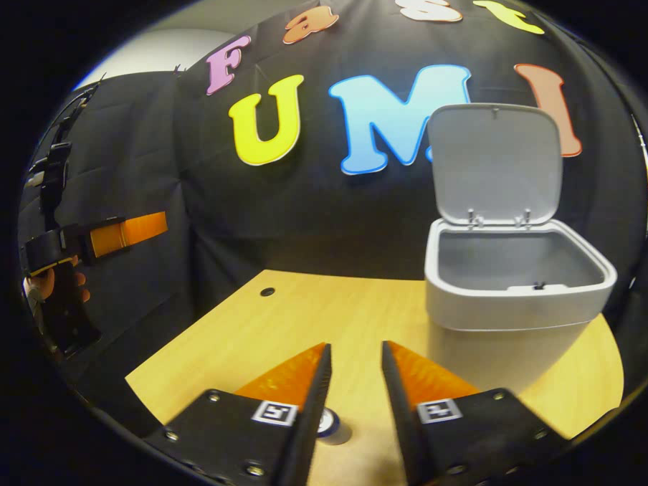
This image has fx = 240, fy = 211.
**Is the wooden desktop at x=353, y=320 or pixel x=464, y=165 the nearer one?**
pixel x=464, y=165

**Compute the depth of pixel x=294, y=328 in camera coordinates.**
21 inches

**Which is closest to the camera between pixel x=270, y=222 and pixel x=240, y=357?**
pixel x=240, y=357

**Give an estimate of the distance between pixel x=337, y=78 and the wooden desktop at x=353, y=320.**
28 inches

